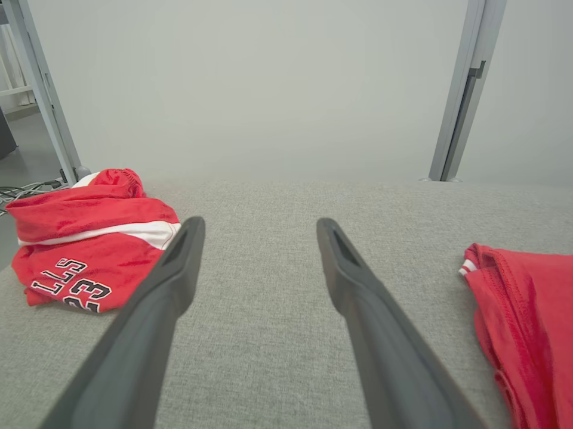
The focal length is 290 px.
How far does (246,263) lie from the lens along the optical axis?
0.273 m

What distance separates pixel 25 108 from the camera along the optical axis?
2429 mm

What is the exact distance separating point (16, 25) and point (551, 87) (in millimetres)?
1241

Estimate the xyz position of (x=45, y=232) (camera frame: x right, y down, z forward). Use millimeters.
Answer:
(-213, 16, 241)

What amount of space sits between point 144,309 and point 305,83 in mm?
659

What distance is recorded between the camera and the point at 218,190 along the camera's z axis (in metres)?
0.424

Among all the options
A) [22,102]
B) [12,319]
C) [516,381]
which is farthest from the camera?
[22,102]

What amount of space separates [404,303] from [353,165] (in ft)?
1.766

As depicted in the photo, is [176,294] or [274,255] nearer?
[176,294]

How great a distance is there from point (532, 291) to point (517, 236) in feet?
0.422

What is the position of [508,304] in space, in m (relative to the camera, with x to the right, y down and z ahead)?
(0.144, 0.058, 0.194)

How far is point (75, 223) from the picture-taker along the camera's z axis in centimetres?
25.4

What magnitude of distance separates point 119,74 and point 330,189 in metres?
0.622

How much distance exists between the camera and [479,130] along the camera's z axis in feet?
2.152

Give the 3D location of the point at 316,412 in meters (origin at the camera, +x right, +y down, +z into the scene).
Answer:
(0.017, 0.115, 0.171)

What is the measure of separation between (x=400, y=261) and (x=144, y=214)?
0.829 ft

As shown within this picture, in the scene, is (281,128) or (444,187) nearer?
(444,187)

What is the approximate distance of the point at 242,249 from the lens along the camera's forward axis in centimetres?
29.1

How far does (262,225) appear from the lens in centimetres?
32.7

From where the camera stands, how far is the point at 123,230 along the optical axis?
264 mm

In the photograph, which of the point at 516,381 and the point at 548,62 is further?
the point at 548,62

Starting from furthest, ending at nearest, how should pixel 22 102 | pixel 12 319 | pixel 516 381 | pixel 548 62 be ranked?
pixel 22 102, pixel 548 62, pixel 12 319, pixel 516 381

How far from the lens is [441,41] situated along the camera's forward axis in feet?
1.875
